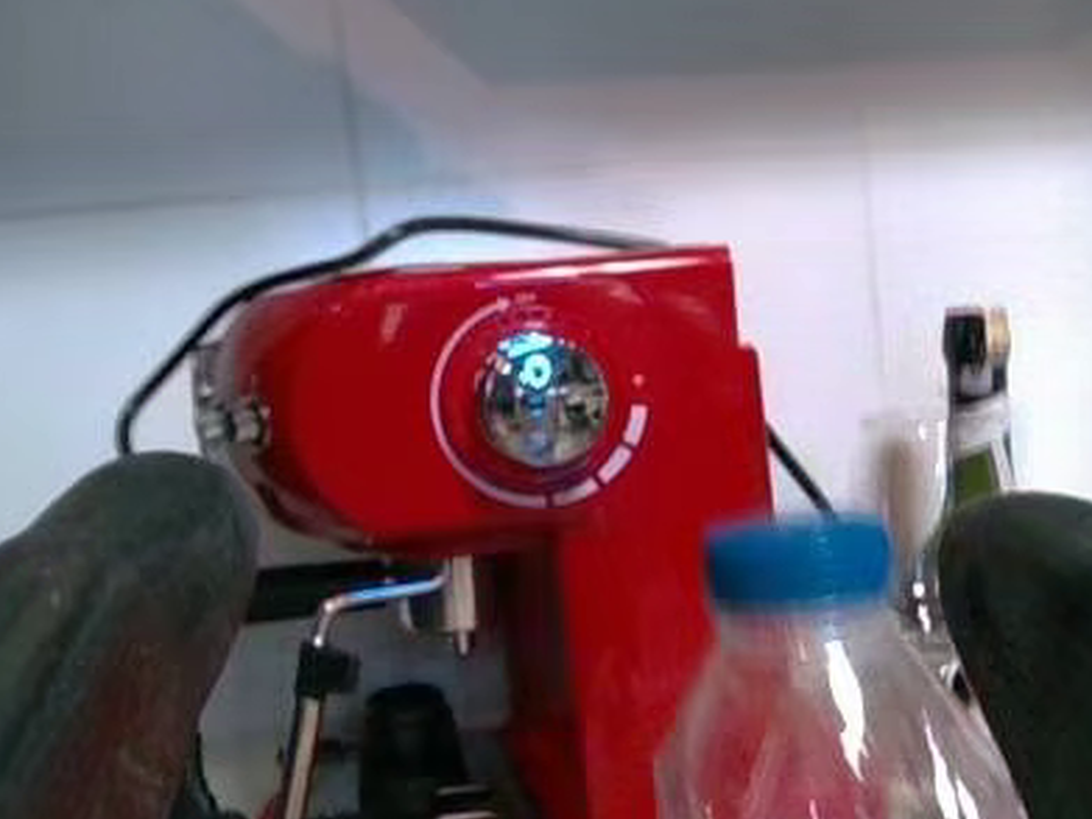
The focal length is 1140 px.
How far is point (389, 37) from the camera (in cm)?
58.8
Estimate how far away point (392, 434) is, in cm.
39.5
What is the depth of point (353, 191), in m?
0.59
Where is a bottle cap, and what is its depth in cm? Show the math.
Position in the image: (802, 560)
Opposite edges: (707, 569), (893, 556)
Size in pixels = √((893 − 707)² + (569 − 556)²) = 186 px
True size ≈ 2.9 cm
Depth = focal length × true size ÷ size in pixels = 1140 × 2.9 ÷ 186 = 17.8 cm
